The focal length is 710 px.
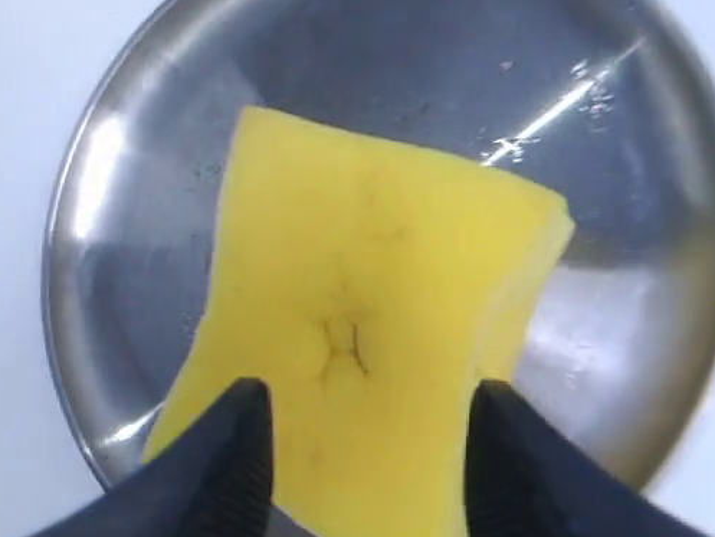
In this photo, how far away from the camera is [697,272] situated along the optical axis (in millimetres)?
224

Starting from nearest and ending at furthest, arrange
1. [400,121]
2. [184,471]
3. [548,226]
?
[184,471], [548,226], [400,121]

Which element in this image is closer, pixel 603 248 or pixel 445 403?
pixel 445 403

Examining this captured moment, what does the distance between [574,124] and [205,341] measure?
5.52 inches

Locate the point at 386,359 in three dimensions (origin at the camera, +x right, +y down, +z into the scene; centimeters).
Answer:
(0.8, 2.5, 19.5)

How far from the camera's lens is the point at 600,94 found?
235 mm

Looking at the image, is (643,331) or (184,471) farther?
(643,331)

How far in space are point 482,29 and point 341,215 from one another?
0.10 m

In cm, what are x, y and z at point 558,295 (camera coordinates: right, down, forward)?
(6.7, 0.9, 23.7)

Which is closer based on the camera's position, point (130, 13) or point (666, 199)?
point (666, 199)

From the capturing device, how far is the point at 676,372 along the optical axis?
0.741ft

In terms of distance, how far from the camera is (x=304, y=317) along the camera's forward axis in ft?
0.67

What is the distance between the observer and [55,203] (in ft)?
0.94

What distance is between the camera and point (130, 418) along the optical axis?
276mm

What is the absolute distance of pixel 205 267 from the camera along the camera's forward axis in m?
0.28

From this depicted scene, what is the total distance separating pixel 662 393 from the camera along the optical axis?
0.23m

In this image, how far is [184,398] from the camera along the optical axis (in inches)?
8.32

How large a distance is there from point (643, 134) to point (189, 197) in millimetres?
166

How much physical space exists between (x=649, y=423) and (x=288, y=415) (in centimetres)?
16.6

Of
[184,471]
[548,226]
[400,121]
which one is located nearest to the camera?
[184,471]

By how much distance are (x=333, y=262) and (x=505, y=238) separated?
0.05 metres

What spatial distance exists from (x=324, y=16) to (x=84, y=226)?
4.98 inches

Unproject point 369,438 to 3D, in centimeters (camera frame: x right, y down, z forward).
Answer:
(0.3, 4.7, 19.6)
